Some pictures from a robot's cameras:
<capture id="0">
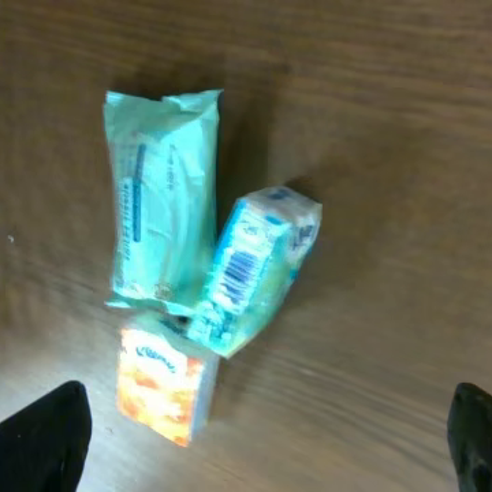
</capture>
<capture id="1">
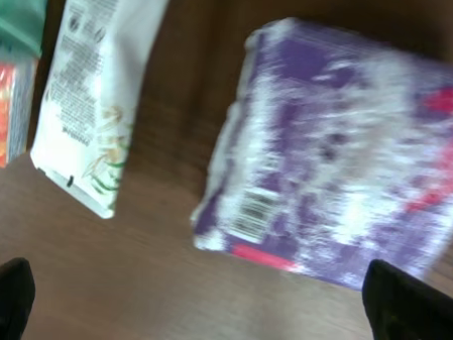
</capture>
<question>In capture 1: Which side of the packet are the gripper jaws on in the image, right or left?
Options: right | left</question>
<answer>right</answer>
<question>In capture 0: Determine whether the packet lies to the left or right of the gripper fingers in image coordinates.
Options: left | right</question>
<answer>left</answer>
